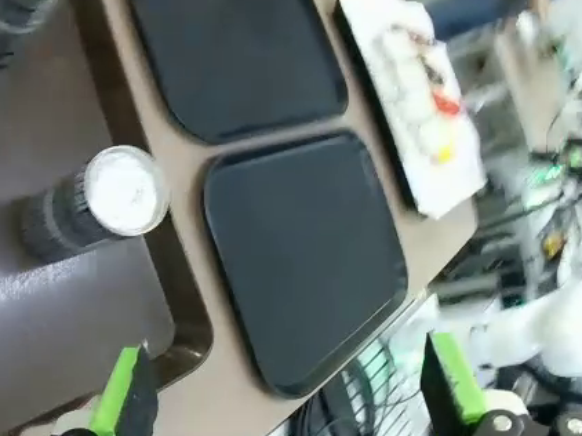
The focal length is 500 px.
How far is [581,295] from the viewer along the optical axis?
805 mm

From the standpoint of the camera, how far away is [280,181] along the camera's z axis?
559 millimetres

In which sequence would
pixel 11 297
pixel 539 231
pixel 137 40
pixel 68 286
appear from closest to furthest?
1. pixel 11 297
2. pixel 68 286
3. pixel 137 40
4. pixel 539 231

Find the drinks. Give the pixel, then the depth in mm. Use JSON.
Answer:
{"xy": [99, 203], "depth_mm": 253}

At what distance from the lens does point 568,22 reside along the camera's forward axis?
3309mm

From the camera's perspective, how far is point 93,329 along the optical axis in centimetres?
35.4

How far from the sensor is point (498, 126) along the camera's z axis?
2.509 metres

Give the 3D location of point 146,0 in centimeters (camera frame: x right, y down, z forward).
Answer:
(-14.4, -22.0, 46.0)

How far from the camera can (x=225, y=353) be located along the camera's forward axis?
0.451 meters

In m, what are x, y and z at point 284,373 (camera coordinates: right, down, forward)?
(-0.005, 0.161, 0.503)

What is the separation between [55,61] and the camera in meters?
0.371

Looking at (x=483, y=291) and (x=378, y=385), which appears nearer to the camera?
(x=378, y=385)

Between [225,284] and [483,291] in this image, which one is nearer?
[225,284]

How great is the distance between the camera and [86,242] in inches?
11.11

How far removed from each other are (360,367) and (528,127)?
72.87 inches

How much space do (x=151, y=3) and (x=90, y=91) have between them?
0.136 m

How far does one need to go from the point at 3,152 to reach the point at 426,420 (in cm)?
99.0

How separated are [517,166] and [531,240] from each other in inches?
15.89
